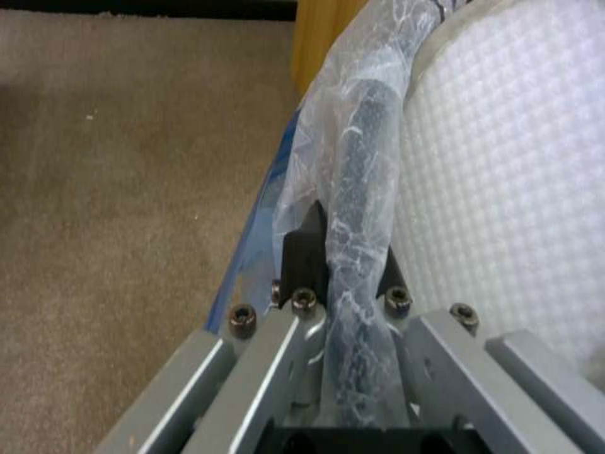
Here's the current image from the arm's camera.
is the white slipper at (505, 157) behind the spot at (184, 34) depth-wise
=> no
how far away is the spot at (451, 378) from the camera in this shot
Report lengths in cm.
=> Maybe 7.5 cm.
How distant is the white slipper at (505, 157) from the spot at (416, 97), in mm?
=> My estimate is 55 mm.
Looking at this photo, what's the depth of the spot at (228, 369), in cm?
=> About 8.5 cm from the camera.
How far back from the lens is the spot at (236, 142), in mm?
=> That's 653 mm.
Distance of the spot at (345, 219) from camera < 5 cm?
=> no
